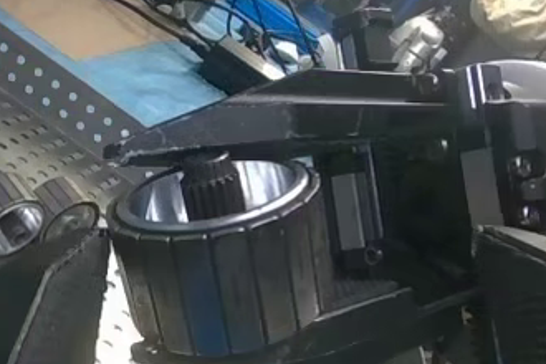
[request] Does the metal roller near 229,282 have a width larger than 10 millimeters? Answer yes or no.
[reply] yes
